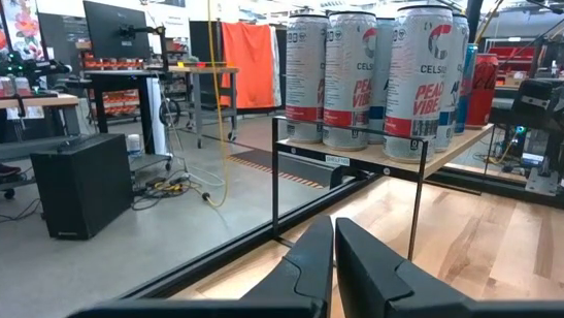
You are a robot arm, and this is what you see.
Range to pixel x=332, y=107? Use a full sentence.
From where the picture was taken, pixel x=332, y=107 is about 39.4 centimeters away.

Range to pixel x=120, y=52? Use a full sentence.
From where the picture was taken, pixel x=120, y=52 is about 298.5 centimeters away.

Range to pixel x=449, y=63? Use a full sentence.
From where the picture was taken, pixel x=449, y=63 is about 36.6 centimeters away.

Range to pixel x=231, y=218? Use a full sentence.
From where the picture was taken, pixel x=231, y=218 is about 238.4 centimeters away.

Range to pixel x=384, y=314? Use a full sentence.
From where the picture was taken, pixel x=384, y=314 is about 5.9 centimeters away.

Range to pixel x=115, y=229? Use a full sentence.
From where the picture was taken, pixel x=115, y=229 is about 224.8 centimeters away.

